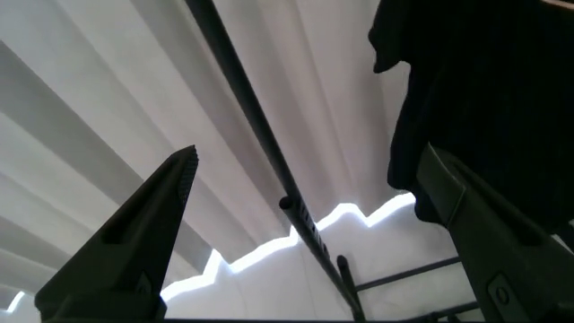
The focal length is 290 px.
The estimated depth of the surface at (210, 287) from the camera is 1.185 m.
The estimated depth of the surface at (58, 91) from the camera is 0.661 m.
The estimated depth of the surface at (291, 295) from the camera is 1.079 m.
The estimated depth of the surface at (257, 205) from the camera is 1.062 m.
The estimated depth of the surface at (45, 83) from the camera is 0.647 m.
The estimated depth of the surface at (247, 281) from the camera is 1.159 m.
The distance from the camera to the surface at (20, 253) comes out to 1.196 m.
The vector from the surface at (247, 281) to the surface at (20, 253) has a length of 0.935 m.
